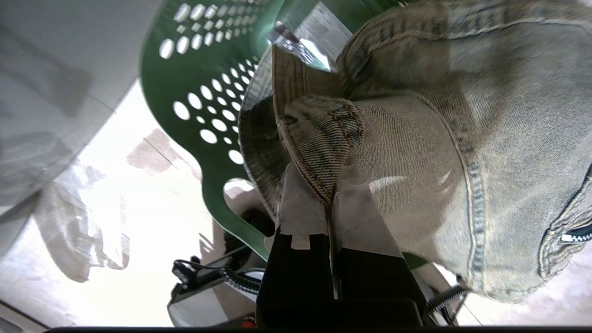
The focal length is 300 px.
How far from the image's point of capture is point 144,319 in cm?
105.7

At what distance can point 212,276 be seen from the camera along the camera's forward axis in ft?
1.92

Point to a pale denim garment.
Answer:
(444,152)

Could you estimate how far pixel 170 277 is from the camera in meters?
0.88
